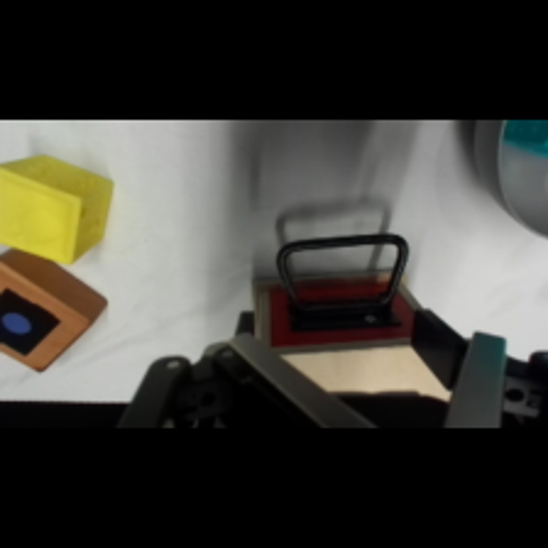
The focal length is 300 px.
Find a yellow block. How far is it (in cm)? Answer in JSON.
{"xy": [50, 209], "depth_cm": 20.8}
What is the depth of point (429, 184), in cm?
26.3
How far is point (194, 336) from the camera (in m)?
0.328
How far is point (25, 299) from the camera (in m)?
0.254
